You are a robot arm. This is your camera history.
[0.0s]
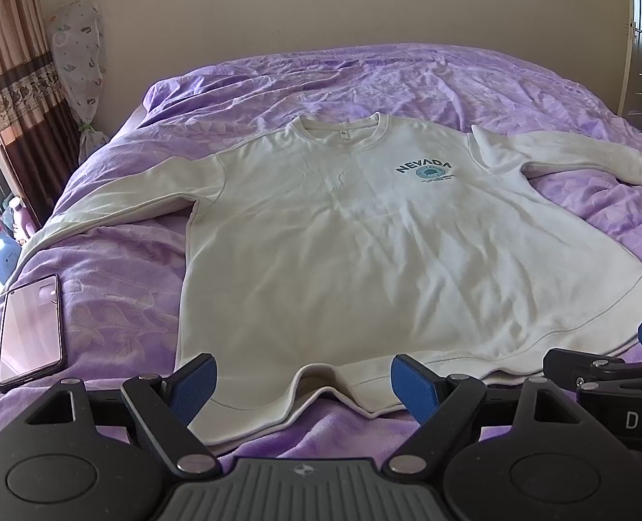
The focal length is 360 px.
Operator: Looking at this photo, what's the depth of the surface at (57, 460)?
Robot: approx. 4.8 cm
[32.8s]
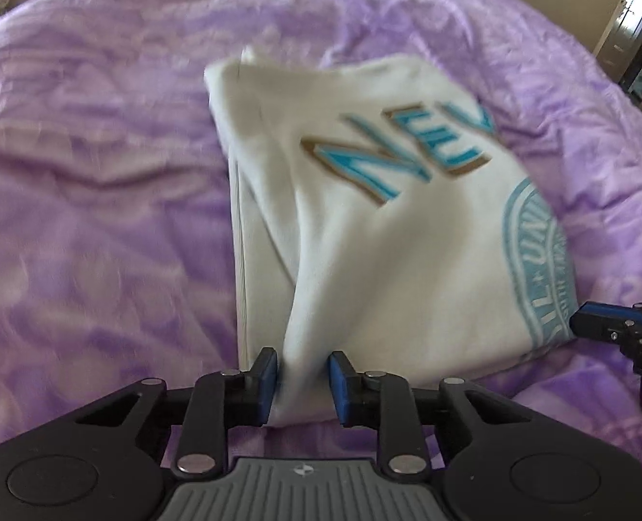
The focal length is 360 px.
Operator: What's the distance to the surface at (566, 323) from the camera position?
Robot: approx. 19.2 cm
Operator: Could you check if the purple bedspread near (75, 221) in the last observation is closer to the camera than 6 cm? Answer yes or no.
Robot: no
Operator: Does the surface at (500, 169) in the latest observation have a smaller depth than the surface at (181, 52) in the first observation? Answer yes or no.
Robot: yes
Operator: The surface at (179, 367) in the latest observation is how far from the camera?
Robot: approx. 14.0 cm
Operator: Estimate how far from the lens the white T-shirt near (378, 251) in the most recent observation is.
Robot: approx. 18.1 cm
